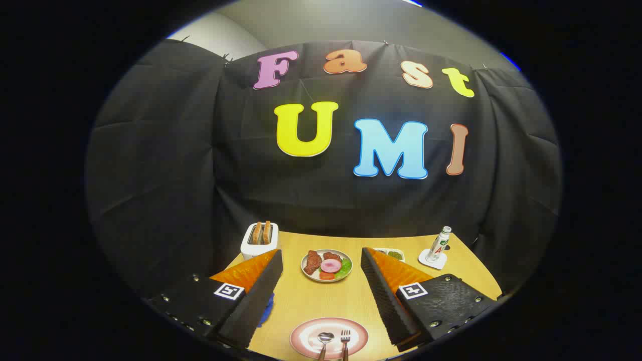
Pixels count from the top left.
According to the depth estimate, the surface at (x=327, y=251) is 25.4 inches from the camera.
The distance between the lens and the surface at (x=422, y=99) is 22.9 inches.
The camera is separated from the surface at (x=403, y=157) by 26.7 inches.
